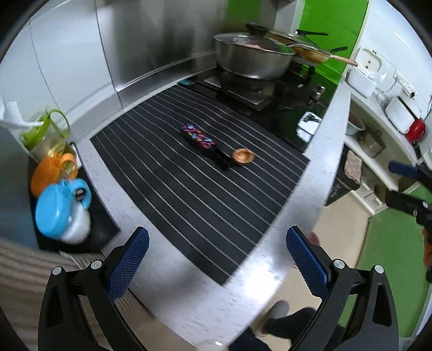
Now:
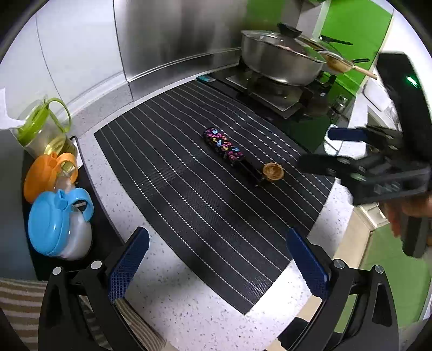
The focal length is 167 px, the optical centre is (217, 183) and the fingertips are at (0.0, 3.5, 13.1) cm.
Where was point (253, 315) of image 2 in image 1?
[232, 287]
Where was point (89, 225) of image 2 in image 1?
[88, 212]
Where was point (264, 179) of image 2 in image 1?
[233, 162]
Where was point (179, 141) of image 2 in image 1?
[161, 138]
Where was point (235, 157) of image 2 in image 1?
[208, 146]
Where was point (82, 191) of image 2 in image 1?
[82, 181]
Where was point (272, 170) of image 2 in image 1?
[242, 155]
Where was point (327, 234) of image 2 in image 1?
[303, 211]
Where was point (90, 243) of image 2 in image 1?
[88, 229]
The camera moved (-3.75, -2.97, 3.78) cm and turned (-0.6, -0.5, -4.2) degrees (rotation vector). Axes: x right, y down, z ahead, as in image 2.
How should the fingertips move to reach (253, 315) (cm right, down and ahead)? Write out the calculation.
Same point in image 1: (232, 287)
Lens distortion: too large to triangulate
Depth: about 16.8 cm
Right of the camera: about 4.9 cm
Down from the camera: about 17.8 cm
Offset = (right, down, depth) - fingertips = (4.9, 17.8, 16.8) - (0.0, 3.5, 13.1) = (4.9, 14.3, 3.7) cm
Between the fingers? no
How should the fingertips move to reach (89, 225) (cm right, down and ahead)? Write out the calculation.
Same point in image 1: (88, 212)
Lens distortion: too large to triangulate
Depth: about 18.8 cm
Right of the camera: about -19.0 cm
Down from the camera: about 6.2 cm
Offset = (right, down, depth) - fingertips = (-19.0, 6.2, 18.8) - (0.0, 3.5, 13.1) = (-19.0, 2.7, 5.7) cm
Between the fingers? no
